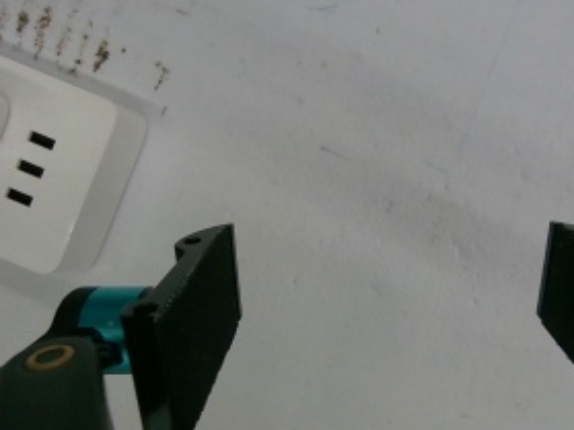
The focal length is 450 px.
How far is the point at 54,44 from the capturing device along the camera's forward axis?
250mm

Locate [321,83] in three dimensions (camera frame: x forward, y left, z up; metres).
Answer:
(0.229, -0.018, 0.067)

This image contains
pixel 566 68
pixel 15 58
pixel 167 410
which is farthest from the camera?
pixel 15 58

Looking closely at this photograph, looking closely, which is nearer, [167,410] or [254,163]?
[167,410]

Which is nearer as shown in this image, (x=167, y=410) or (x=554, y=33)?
(x=167, y=410)

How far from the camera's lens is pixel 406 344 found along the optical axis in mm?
220

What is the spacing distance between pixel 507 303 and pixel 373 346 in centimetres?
7.1

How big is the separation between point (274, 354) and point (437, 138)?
5.42 inches

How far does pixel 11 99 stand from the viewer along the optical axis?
221mm

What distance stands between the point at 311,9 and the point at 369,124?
6.6 centimetres

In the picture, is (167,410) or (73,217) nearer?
(167,410)

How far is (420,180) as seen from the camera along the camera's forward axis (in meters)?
0.220

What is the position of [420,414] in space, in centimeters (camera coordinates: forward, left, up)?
(21.8, -6.8, -10.2)

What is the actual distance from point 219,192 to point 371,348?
4.39 inches

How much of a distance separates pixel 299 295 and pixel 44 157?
0.134 m

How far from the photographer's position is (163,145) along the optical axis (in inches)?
9.47

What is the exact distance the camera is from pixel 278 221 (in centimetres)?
23.1

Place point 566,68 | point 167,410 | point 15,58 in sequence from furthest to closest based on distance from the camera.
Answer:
point 15,58 → point 566,68 → point 167,410

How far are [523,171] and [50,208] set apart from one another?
0.226 meters

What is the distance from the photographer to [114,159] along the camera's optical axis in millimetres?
223

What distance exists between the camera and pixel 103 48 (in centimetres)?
24.6

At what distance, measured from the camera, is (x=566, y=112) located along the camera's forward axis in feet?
0.688

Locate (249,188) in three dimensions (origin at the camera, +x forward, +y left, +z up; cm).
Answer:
(23.3, 1.8, 1.4)
